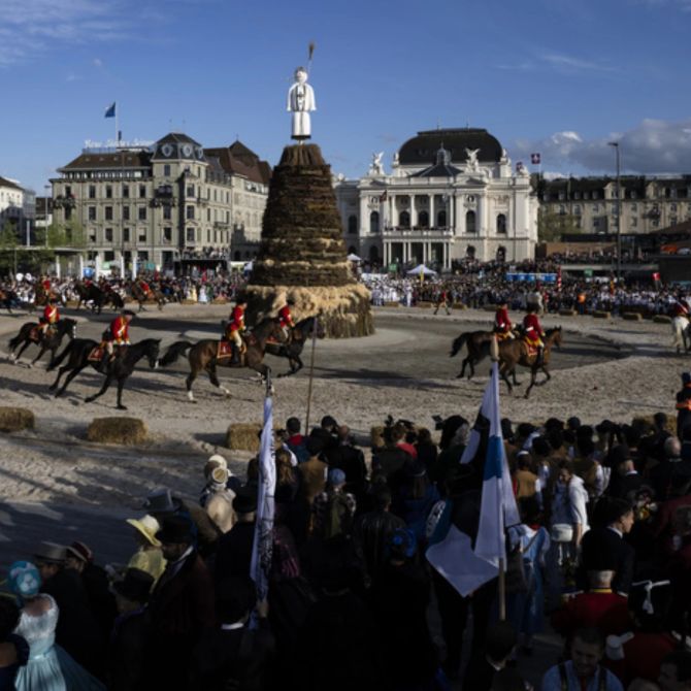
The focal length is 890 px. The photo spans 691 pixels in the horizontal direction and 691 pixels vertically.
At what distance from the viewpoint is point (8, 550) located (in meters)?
9.99

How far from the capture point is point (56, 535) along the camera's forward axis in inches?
419

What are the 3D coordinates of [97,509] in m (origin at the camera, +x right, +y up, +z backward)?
(-3.33, -2.21, -11.97)

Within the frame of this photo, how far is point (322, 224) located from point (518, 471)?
88.2 ft

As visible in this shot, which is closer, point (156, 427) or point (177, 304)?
point (156, 427)

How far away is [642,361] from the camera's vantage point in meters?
28.5

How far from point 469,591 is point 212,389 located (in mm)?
16820

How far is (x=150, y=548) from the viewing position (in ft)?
22.5

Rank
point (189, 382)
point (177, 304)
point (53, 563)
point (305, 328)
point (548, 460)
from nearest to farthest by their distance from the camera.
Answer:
1. point (53, 563)
2. point (548, 460)
3. point (189, 382)
4. point (305, 328)
5. point (177, 304)

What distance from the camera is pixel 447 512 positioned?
23.1 feet

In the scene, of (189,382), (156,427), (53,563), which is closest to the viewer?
(53,563)

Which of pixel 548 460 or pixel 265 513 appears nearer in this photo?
pixel 265 513

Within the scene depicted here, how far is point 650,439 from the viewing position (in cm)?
1064

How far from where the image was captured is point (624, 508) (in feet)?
22.3

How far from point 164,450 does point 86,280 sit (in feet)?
142

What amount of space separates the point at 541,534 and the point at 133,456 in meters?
9.40

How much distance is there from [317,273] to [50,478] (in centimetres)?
2142

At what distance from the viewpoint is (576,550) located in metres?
8.27

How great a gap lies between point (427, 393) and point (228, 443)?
7.83 m

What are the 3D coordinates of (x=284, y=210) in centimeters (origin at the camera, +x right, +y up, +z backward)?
(-239, 523, -3466)

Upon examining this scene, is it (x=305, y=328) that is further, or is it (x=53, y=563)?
(x=305, y=328)

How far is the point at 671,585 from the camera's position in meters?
5.68

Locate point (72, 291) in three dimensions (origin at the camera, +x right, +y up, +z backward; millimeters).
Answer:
(-16920, 3358, -55281)
